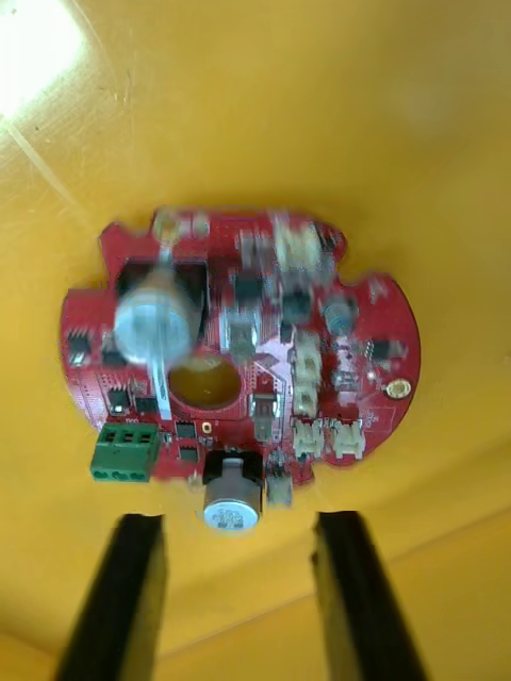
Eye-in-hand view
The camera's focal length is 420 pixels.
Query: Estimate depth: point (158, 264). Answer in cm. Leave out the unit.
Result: 9.1
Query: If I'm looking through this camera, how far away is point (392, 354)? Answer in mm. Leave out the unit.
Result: 102
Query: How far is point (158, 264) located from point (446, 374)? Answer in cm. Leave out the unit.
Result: 9.2
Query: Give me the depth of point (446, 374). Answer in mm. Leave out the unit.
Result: 126
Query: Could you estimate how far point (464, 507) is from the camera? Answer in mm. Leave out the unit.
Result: 161
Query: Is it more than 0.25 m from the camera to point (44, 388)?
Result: nope
